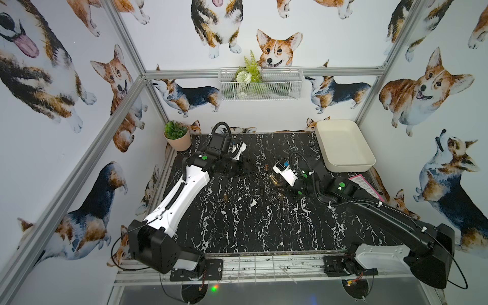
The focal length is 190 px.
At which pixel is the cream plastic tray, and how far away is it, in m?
(347, 156), 0.769 m
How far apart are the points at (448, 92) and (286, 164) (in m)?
0.632
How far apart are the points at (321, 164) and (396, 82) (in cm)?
70.1
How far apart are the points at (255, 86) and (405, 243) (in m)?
0.751
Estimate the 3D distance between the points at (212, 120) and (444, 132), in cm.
109.2
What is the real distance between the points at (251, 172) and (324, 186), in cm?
25.8
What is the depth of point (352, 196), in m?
0.501
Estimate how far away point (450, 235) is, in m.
0.412
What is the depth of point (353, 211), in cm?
50.6
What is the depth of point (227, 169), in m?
0.644
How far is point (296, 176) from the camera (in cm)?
63.9
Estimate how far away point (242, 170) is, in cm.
65.7
